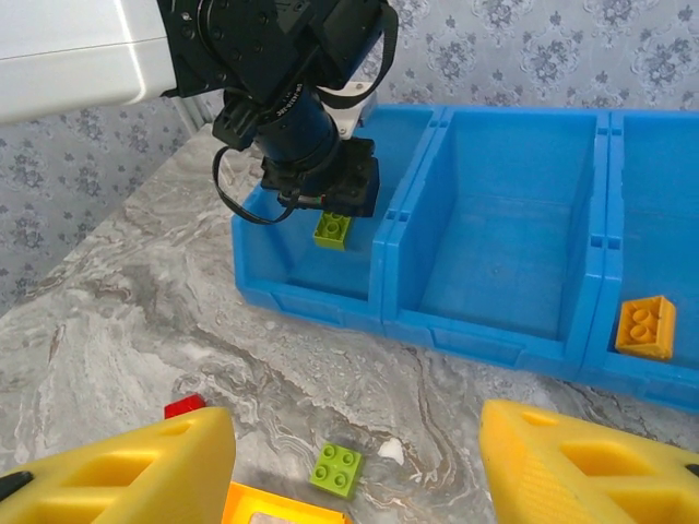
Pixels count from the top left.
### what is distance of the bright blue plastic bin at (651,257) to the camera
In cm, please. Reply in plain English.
40.4 centimeters.

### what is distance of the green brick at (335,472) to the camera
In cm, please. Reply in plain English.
32.0 centimeters.

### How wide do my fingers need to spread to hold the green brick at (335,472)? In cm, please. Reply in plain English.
Maybe 3.4 centimeters.

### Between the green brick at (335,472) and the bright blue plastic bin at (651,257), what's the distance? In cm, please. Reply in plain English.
Somewhere around 35.1 centimeters.

